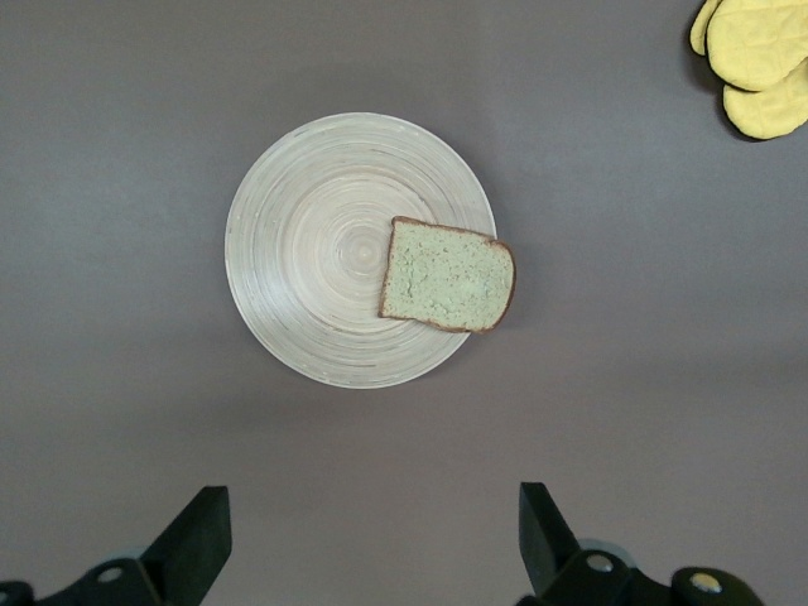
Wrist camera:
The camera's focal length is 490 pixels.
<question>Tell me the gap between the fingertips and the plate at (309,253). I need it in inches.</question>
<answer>17.1 inches</answer>
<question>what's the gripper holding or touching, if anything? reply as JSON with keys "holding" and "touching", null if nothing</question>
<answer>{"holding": null, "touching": null}</answer>
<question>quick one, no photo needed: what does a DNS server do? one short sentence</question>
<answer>It translates domain names into IP addresses.</answer>
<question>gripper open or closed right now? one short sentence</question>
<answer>The gripper is open, with its two fingers wide apart.</answer>
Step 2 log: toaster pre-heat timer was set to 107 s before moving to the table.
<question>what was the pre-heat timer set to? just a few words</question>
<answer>107 s</answer>
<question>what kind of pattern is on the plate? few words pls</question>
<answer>Concentric circular brushed streaks</answer>
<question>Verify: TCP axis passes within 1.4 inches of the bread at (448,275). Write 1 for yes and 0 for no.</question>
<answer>0</answer>
